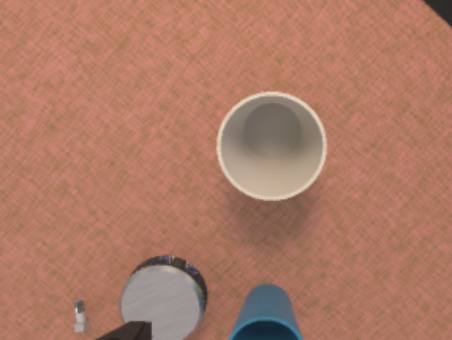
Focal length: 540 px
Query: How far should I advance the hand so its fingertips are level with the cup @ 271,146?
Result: 385 millimeters
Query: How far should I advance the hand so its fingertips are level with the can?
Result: 354 millimeters
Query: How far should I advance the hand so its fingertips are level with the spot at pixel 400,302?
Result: 381 millimeters
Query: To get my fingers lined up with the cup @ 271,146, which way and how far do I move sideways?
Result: Left: 6 millimeters
